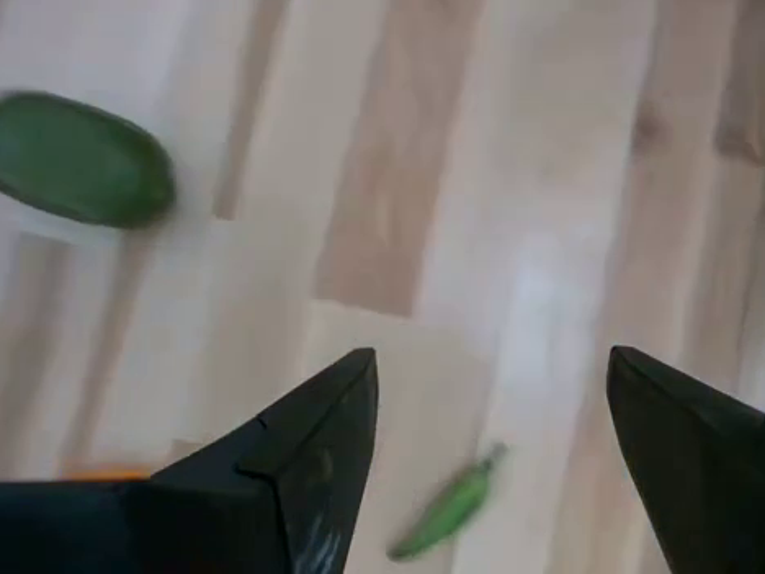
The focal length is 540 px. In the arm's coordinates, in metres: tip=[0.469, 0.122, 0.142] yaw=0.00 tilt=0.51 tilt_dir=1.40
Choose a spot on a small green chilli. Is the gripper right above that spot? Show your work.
Small green chilli: at (450, 501)
Where the gripper would land: (438, 363)
Error right in the picture ≈ 0.004 m
Error up in the picture ≈ -0.060 m
Picture right, in the arm's axes = (cos(yaw), sin(yaw)) = (cos(0.00), sin(0.00)) = (1.000, 0.000)
Picture up, in the arm's axes = (-sin(yaw), cos(yaw)) = (0.000, 1.000)
Move = error right × picture right + error up × picture up = 0.004 × (1.000, 0.000) + (-0.060) × (0.000, 1.000) = (0.004, -0.060) m
New position = tip + move = (0.469, 0.122) + (0.004, -0.060) = (0.473, 0.062) m
Distance to move = √(0.004² + (-0.060)²) = 0.060 m
Lined up (within 0.02 m)? 0.060 ≥ 0.02, so no
